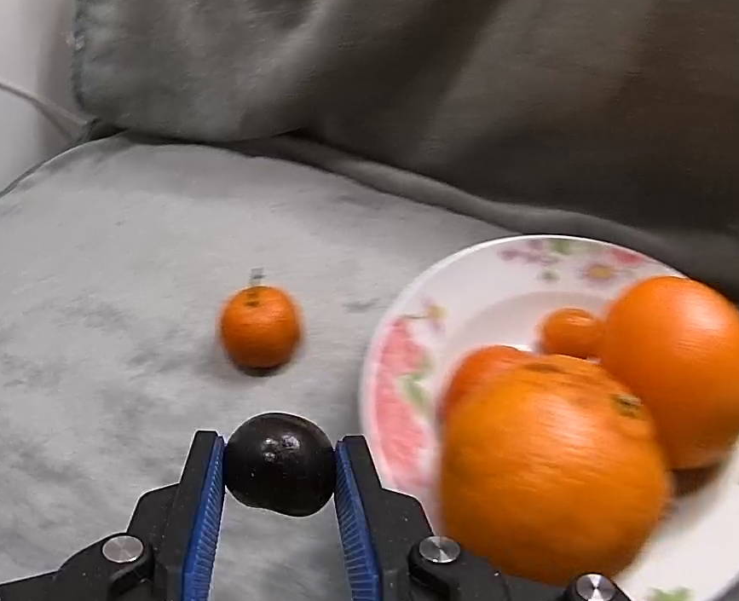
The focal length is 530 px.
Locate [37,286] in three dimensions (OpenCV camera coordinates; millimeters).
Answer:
(-201, -10, 275)

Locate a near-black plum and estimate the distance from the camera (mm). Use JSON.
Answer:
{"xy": [280, 476], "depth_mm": 117}

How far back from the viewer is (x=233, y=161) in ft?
1.190

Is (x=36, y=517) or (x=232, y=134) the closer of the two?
(x=36, y=517)

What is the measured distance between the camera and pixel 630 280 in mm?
230

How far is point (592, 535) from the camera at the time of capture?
0.106 m

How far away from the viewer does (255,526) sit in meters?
0.174

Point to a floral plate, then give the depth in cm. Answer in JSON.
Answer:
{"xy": [405, 340], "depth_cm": 20.5}

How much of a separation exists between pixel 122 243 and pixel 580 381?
10.82 inches

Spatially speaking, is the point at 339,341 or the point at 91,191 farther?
the point at 91,191

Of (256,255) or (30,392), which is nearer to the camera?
(30,392)

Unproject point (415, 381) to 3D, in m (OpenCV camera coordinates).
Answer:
(0.018, 0.030, 0.198)

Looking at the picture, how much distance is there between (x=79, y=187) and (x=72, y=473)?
25.5cm

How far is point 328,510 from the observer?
0.588ft

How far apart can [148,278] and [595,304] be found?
0.769ft

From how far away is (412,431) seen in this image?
0.181m

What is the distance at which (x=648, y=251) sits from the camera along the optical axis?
0.904ft

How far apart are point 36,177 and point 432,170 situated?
0.323m

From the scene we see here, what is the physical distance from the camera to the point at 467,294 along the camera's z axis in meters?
0.228
